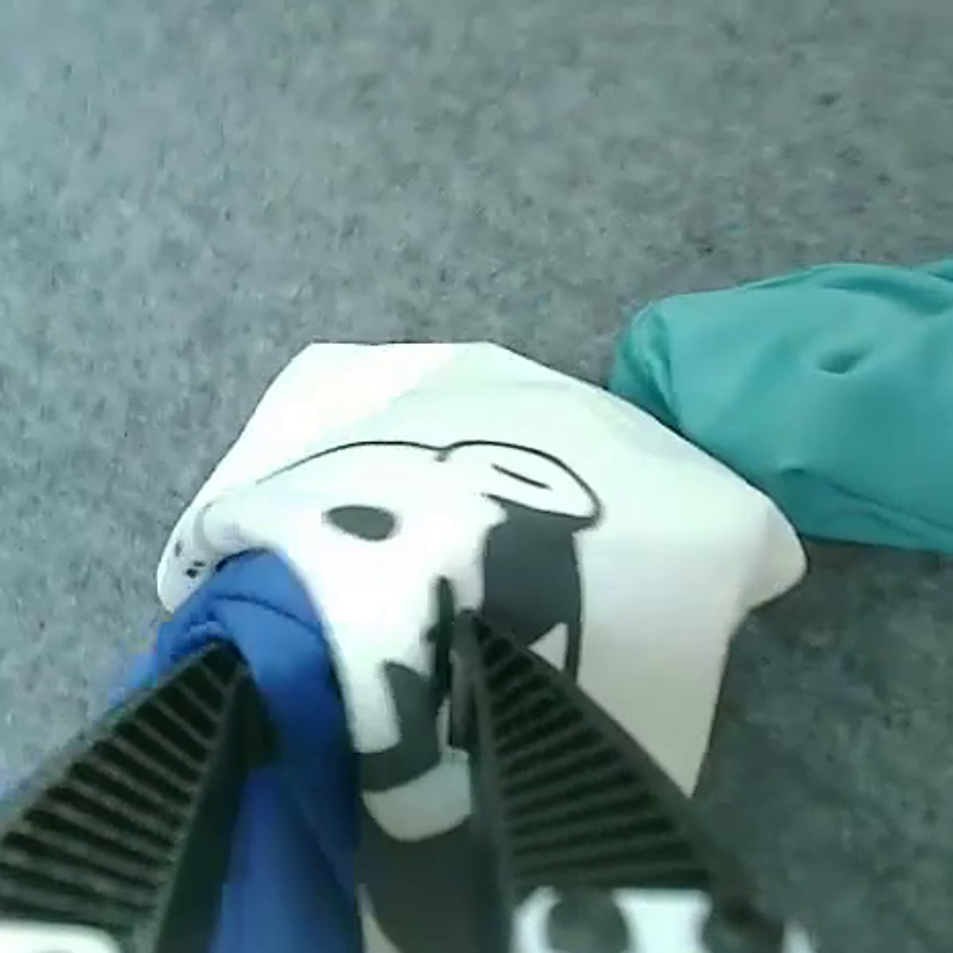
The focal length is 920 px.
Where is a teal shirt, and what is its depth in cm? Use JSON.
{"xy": [845, 410], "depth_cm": 21.6}
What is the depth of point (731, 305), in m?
0.249
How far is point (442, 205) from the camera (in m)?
0.286
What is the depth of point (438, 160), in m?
0.289
